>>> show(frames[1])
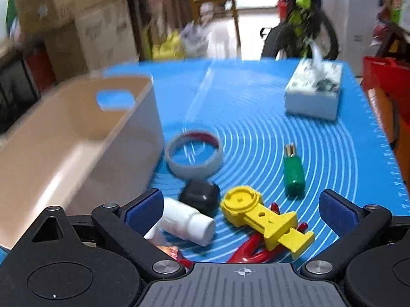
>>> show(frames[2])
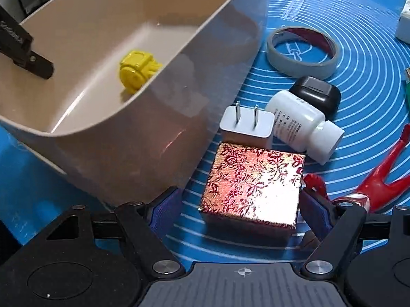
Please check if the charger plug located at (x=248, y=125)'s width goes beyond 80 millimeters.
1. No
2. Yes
1
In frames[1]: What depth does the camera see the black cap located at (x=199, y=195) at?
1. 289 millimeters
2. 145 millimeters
1
